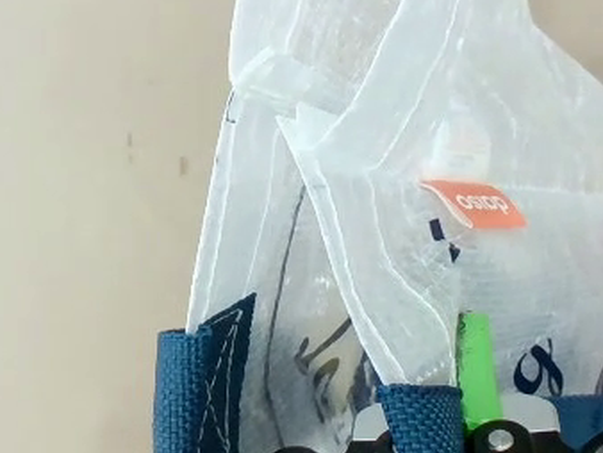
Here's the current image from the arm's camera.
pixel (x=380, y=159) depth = 124 mm.
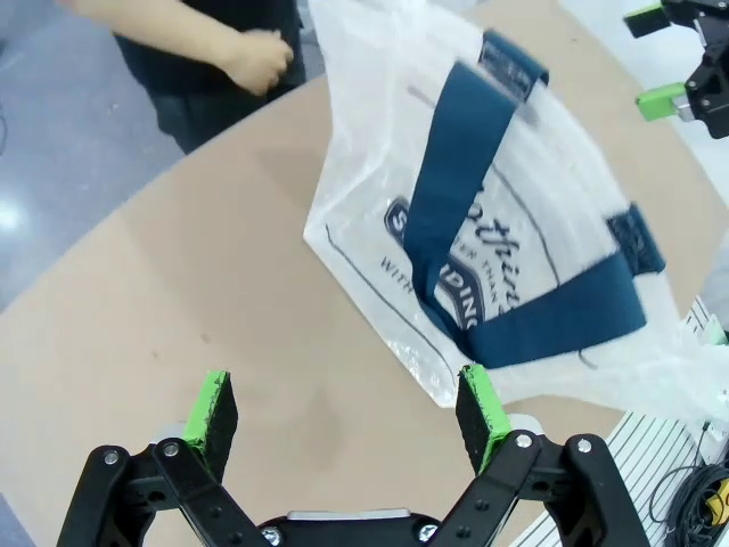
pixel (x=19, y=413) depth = 351 mm.
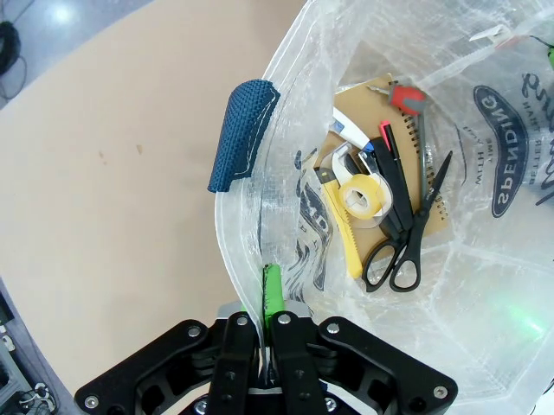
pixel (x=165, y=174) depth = 372 mm.
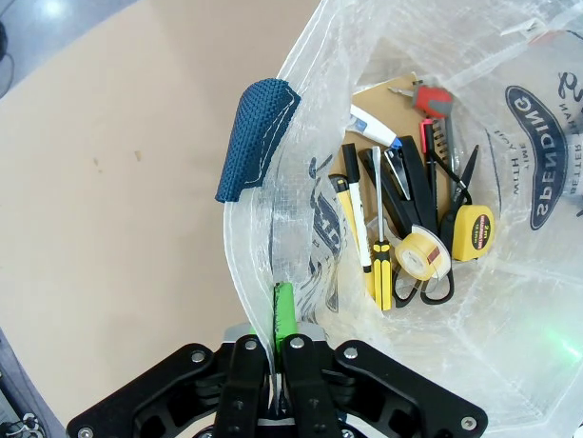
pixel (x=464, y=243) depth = 347 mm.
